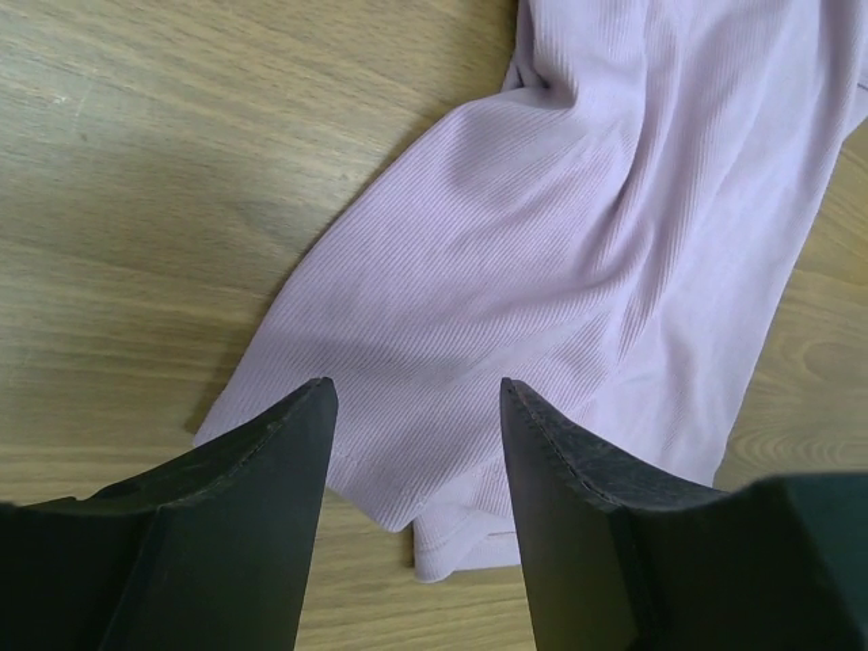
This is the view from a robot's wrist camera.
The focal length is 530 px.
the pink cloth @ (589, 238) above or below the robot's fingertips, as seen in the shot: Above
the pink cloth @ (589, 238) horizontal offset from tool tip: Right: 6.8 centimetres
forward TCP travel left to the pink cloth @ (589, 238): 8.3 centimetres
